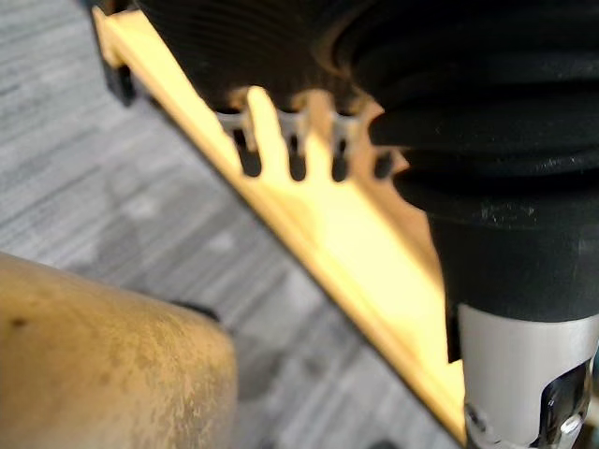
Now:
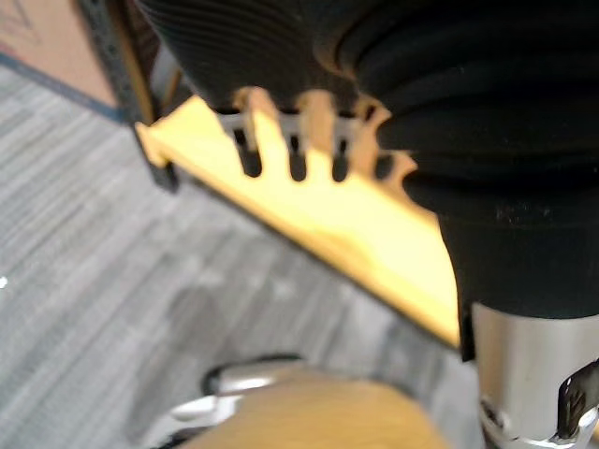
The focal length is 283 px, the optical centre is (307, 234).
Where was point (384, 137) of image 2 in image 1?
on the gripper
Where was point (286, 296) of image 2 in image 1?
[219, 250]
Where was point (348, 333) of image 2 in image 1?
[272, 302]
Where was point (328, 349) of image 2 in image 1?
[246, 312]
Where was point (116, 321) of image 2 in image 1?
[19, 221]
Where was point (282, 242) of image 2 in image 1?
[229, 193]
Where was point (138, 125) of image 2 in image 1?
[96, 10]
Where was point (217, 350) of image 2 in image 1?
[126, 282]
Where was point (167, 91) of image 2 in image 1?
out of view
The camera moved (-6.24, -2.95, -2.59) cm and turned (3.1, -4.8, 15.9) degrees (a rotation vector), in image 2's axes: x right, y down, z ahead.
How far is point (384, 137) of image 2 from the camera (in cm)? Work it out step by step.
In image 1: it moves with the camera, so can't triangulate
Depth by eye ≈ 6.8 cm
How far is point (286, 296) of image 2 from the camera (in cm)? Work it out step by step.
In image 1: (219, 250)
Lens distortion: small
Corrected for the turn = (219, 250) rotated by (-3.1, 4.8, -15.9) degrees = (253, 285)
Parallax in x = 253 - 286 = -33 px
Pixels from centre = 253 - 307 = -54 px
Depth = (focal length · move right - pixels from centre · move ahead) / parallax = (283 · (-6.24) - (-54) · (-2.59)) / (-33) = (-1765.92 - 139.86) / (-33) = -1905.78 / (-33) = 57.8 cm
